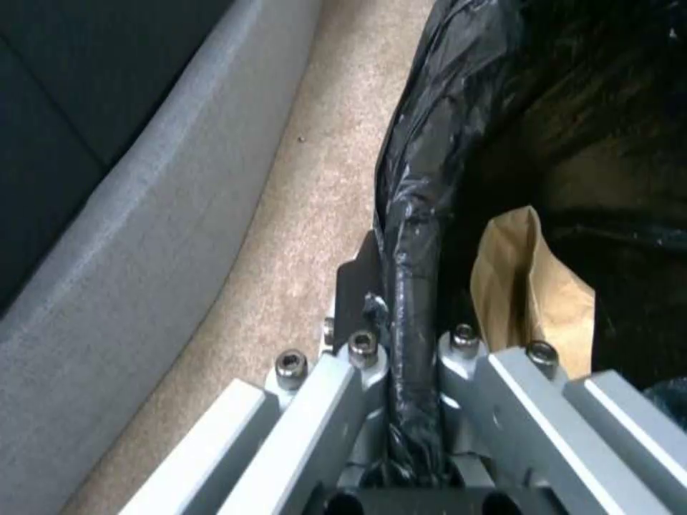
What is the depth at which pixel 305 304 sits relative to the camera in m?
0.483

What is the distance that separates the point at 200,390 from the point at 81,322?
16.1 centimetres

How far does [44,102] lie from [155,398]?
0.974ft

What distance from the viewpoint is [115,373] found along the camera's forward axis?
1.341ft

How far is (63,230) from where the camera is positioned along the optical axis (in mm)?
334

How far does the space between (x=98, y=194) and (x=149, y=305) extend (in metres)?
0.111

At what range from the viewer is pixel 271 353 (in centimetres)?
46.5

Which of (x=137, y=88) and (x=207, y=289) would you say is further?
(x=207, y=289)

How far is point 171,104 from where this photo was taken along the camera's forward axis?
1.319 feet

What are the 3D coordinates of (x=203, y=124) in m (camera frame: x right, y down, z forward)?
(-0.166, -0.122, 0.418)

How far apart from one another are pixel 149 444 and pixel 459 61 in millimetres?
496

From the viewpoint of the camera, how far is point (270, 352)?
1.526 ft

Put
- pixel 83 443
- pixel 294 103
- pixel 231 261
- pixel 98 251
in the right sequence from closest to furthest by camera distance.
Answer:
pixel 98 251 → pixel 83 443 → pixel 231 261 → pixel 294 103

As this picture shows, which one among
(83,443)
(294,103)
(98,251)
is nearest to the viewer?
(98,251)

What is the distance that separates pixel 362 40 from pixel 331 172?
0.287 meters

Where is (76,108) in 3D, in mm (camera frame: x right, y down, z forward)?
(-251, -108, 327)

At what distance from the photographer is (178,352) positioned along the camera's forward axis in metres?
0.487

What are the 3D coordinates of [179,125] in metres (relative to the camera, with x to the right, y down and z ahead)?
(-0.186, -0.115, 0.396)

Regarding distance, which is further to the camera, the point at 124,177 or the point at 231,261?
the point at 231,261

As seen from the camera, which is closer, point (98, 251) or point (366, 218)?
point (98, 251)

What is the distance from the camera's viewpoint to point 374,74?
676 mm

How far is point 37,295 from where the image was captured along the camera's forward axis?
316 mm

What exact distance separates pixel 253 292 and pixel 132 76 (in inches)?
9.79
